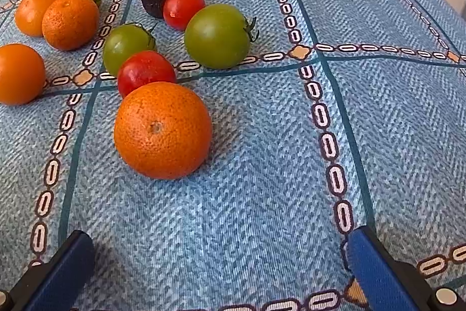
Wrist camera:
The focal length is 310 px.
(1) Would the red tomato at pixel (x=143, y=68) have a smaller row number than the big orange at pixel (x=162, y=125) in an image array where row 0 is the top?
Solution: Yes
(2) If this photo were printed on thin paper and viewed from the printed side, on which side would the red tomato at pixel (x=143, y=68) be: left or right?
Solution: Left
(3) Which side of the frame, right or left, holds the big orange at pixel (x=162, y=125)?
Solution: Left
(4) Pulling the red tomato at pixel (x=143, y=68) toward the side edge of the photo it's closest to: left or right?
Solution: Left
